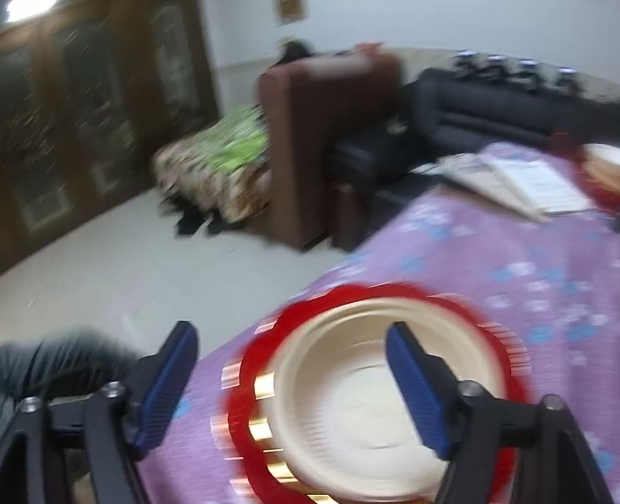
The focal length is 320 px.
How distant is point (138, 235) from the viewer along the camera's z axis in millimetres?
2001

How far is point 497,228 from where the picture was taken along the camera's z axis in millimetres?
378

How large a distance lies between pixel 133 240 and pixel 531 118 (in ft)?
8.139

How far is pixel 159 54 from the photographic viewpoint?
90.63 inches

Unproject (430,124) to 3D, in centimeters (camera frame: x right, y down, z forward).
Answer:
(63.0, -64.8, 145.8)

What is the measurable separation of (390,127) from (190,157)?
1.313 meters

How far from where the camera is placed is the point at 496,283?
0.995ft

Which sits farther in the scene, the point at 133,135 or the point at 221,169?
the point at 133,135

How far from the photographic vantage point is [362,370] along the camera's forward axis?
23.0 cm

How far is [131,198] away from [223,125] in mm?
1191

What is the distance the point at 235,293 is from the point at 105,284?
0.872m

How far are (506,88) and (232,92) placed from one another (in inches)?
101.16

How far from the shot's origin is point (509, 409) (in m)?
0.067

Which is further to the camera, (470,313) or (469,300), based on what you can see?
(469,300)

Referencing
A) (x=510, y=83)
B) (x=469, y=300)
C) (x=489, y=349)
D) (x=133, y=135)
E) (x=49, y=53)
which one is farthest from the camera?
(x=133, y=135)

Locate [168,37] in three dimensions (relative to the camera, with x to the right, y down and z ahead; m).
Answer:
(-1.320, -2.035, 2.279)

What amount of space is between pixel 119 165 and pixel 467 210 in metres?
2.914

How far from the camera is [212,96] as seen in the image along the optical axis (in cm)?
291.4

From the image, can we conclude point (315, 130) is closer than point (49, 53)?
Yes

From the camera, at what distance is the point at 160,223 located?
2.109 m

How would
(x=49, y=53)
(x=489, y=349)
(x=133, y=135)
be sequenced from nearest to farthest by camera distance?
(x=489, y=349), (x=49, y=53), (x=133, y=135)

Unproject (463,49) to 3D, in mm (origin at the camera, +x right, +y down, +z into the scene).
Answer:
(885, -1115, 1353)

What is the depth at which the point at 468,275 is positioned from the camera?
0.318 m
